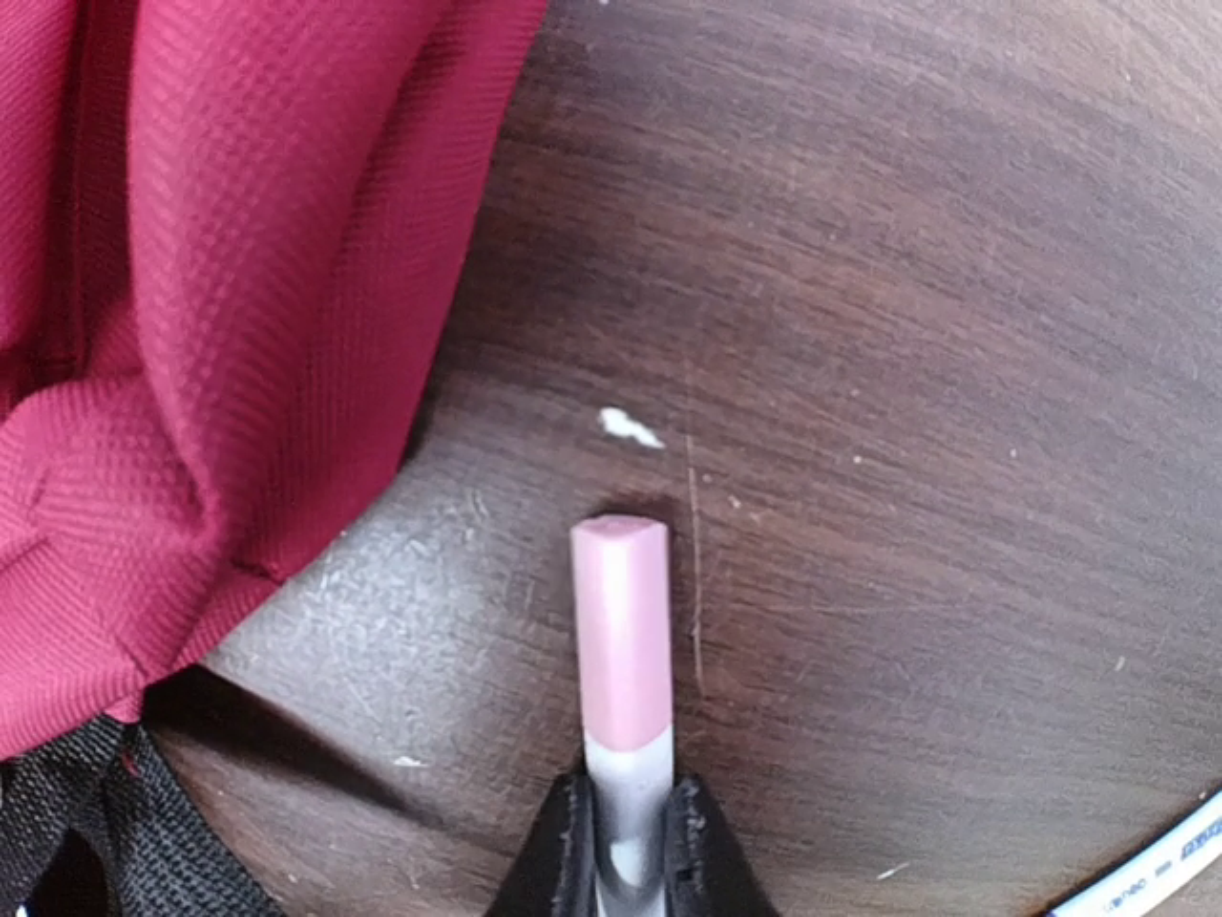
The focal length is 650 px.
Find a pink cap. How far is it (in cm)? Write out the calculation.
Pixel: (621, 568)
Edges: (580, 634), (670, 631)
Size in the image = sqrt((670 - 580)^2 + (634 - 631)^2) = 90 px
Actual size ≈ 1.2 cm
Depth = focal length * actual size / size in the image = 650 * 1.2 / 90 = 8.7 cm
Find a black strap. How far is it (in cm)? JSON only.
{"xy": [100, 782], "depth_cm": 6.9}
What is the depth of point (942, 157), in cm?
8.4
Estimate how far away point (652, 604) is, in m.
0.08
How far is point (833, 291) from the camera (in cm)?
8.6
